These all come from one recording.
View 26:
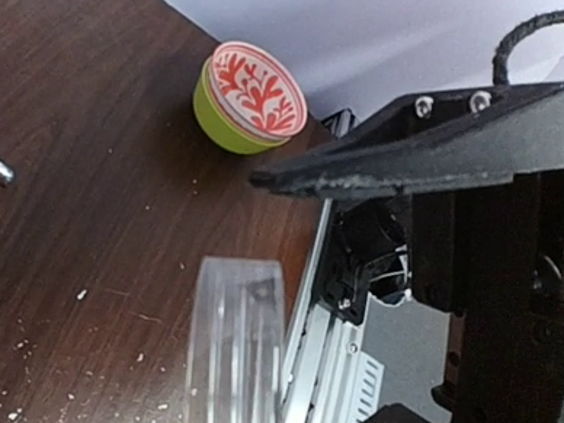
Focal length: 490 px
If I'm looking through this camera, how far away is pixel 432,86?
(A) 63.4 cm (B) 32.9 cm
A
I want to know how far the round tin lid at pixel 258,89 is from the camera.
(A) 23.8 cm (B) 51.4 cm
B
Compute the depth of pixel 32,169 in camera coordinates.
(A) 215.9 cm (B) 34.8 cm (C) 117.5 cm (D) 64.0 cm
B
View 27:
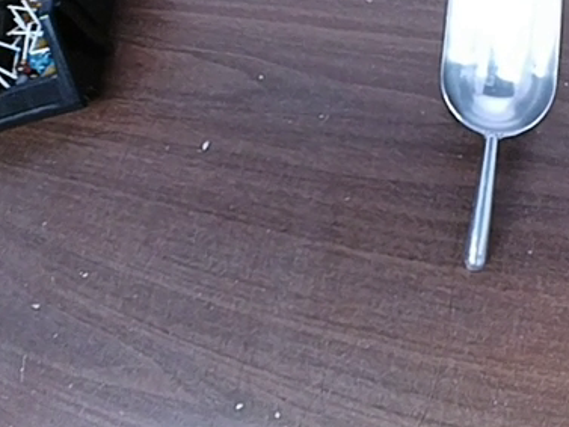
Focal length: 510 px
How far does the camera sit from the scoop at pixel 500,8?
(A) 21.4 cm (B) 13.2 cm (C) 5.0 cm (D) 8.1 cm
A
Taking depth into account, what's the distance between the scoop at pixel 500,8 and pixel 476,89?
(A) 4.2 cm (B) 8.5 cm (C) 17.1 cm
A
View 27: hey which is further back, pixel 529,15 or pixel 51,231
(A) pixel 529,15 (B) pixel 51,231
B
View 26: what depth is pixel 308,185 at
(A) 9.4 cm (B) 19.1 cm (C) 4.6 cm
A
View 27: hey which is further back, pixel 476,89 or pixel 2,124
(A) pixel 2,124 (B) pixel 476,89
A
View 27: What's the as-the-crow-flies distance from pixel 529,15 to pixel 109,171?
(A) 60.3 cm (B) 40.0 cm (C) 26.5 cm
C
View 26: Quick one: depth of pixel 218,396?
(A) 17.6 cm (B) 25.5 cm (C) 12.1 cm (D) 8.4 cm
D
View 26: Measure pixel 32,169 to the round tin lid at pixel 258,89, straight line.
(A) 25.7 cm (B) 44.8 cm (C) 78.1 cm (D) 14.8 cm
A
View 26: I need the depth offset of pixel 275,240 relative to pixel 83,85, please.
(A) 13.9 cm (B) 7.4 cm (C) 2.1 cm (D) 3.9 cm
B
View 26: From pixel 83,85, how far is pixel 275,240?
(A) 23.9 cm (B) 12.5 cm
A
